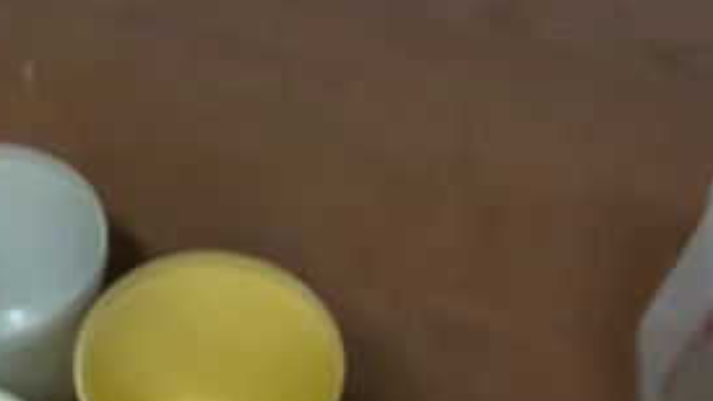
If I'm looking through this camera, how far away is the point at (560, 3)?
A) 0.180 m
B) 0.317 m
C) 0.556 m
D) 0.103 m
C

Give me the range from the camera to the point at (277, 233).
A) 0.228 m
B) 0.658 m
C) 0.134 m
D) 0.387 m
D

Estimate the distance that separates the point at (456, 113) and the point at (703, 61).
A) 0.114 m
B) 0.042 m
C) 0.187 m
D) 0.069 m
C

